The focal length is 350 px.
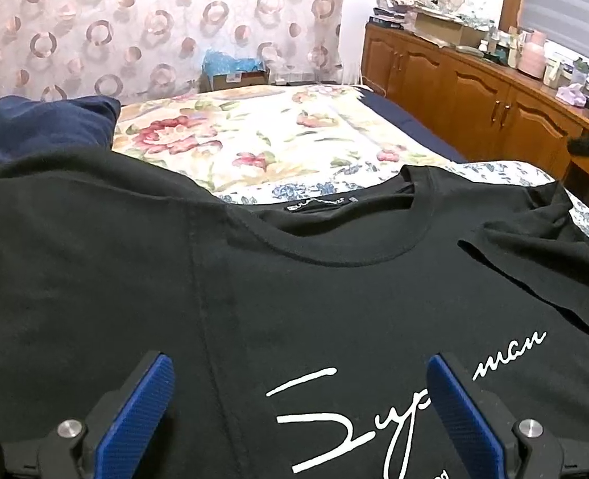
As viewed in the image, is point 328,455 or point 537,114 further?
point 537,114

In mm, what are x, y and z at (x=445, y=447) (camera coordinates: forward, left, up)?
(134, -72, -99)

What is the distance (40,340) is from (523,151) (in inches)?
61.31

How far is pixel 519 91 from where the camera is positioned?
1120 millimetres

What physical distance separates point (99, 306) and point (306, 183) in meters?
0.213

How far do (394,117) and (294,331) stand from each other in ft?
3.872

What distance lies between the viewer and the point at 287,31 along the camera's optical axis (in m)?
1.757

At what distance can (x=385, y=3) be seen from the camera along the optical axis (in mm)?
1745

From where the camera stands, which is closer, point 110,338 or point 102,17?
point 110,338

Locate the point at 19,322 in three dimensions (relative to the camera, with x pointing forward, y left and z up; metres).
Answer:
(0.105, 0.110, -0.031)

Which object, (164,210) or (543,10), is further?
(543,10)

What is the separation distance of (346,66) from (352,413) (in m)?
2.280

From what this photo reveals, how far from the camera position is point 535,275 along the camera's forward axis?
22.7 centimetres

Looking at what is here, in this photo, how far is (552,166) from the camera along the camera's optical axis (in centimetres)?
106.7

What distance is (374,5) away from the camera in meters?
1.830

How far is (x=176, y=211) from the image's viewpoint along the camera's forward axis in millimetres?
189

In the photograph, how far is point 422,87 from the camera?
65.34 inches

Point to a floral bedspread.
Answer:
(258, 149)

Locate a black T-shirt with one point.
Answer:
(332, 291)
